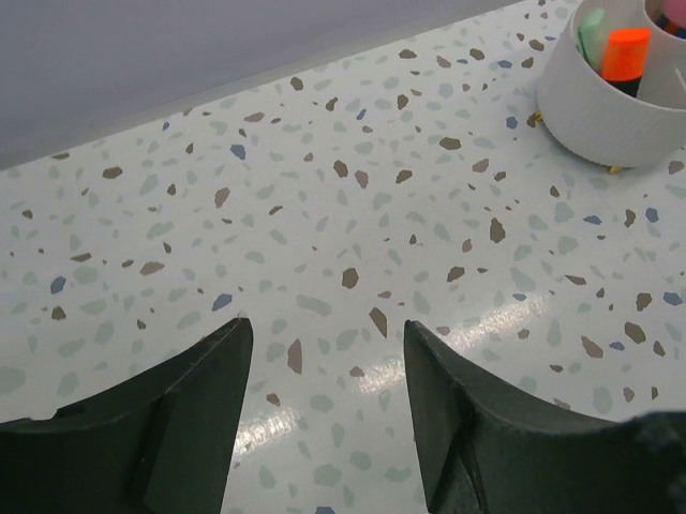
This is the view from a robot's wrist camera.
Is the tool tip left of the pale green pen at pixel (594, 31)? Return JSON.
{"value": true}
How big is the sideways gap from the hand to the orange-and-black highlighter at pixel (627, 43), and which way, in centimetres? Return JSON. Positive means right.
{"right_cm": 20.9}
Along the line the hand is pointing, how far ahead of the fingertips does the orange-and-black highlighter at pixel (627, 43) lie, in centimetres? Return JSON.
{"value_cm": 23.1}
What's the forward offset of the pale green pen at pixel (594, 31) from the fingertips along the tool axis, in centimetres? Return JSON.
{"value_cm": 25.4}
